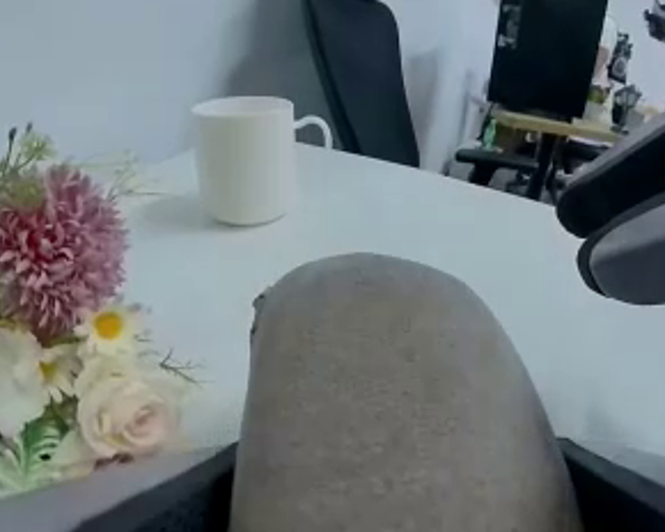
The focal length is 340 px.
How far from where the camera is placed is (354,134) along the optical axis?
0.557m

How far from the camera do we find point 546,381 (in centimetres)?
15.6

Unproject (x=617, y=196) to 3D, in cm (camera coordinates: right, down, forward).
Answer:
(11.4, -3.0, 10.9)

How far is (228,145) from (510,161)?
0.908 m

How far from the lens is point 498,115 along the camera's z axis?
1070 mm

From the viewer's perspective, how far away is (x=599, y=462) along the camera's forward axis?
60 millimetres

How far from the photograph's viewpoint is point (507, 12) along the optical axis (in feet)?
2.914

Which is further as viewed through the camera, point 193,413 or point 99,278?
point 193,413

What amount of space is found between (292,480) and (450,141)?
7.546ft

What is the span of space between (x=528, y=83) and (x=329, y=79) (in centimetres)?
86.6

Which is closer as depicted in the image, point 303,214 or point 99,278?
point 99,278

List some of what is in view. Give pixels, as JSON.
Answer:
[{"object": "stone", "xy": [404, 496]}]

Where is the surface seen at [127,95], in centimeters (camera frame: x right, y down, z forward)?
(-27.4, -21.9, 41.0)

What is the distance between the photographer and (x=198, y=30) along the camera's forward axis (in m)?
0.462

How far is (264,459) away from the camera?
0.068 m

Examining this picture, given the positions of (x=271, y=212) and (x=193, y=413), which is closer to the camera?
(x=193, y=413)

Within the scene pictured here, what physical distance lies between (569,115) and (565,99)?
57 mm

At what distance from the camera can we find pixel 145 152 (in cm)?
46.4
